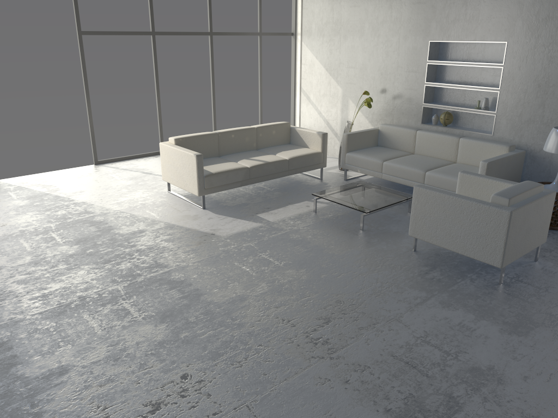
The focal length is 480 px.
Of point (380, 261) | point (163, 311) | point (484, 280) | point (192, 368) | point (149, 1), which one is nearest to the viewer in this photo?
point (192, 368)

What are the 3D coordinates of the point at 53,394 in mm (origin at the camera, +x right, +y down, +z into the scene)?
(-1149, 947, 2459)

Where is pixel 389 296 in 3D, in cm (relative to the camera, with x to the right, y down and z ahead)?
(78, 62, 340)

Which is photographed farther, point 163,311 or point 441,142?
point 441,142

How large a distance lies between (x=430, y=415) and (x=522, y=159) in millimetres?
3628

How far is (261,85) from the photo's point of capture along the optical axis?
8.27m

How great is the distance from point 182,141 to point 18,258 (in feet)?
6.94

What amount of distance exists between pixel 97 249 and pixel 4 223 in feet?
4.10

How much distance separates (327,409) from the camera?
237 centimetres

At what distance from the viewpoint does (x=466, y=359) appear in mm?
2740

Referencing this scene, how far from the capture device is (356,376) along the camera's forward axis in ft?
8.52

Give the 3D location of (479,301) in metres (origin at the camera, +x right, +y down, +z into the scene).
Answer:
(1.39, 0.64, 3.34)

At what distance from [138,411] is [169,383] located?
0.73 feet

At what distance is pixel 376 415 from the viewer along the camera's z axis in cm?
234

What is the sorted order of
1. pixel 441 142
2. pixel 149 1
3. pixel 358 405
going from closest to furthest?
pixel 358 405, pixel 441 142, pixel 149 1

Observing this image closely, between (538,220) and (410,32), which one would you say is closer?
(538,220)

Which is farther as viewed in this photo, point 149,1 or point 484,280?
point 149,1

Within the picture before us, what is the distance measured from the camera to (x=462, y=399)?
8.00ft

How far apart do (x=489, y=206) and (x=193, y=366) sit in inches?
90.1

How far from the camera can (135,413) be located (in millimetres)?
2337

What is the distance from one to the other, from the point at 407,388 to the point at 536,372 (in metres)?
0.75

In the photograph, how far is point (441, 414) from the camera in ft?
7.68

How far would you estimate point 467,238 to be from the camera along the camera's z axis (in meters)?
3.61
